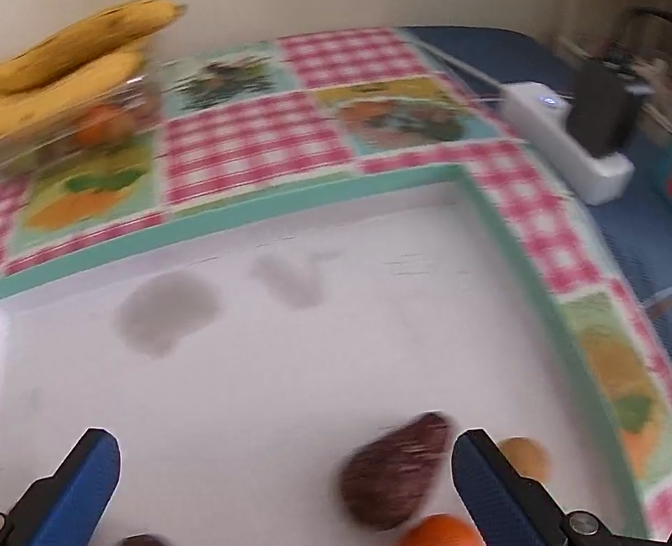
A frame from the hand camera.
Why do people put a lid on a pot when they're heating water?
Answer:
A lid keeps the heat in, so the water boils sooner.
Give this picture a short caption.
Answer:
Produce in a tray on a checked tablecloth
Distance from camera to the white tray at pixel (285, 338): does it exceed 12cm? (Y/N)
Answer:
Y
Measure how far the surface at (361, 272) and the surface at (311, 307) are from each other. Give it in cm.
Answer:
Approx. 3.3cm
Based on this photo, what's the distance between the white tray at pixel (285, 338) and the surface at (353, 0) (cm)?
Answer:
Approx. 39.9cm
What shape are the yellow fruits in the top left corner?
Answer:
Long and gently curved
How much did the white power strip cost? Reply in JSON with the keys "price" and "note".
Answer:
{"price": null, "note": "The photo doesn't show what it cost."}
Of the surface at (45, 446) and the surface at (353, 0), which lies nearer to the camera?
Answer:
The surface at (45, 446)
